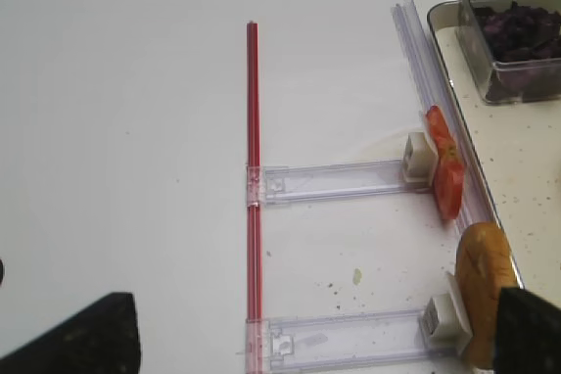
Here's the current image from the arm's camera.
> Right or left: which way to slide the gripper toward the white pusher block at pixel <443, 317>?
Pretty sure it's right.
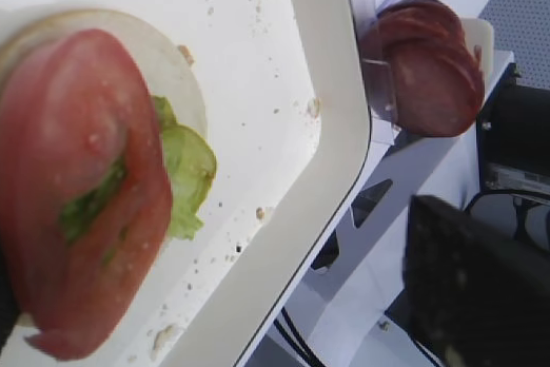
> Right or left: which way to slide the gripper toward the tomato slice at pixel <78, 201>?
Pretty sure it's left.
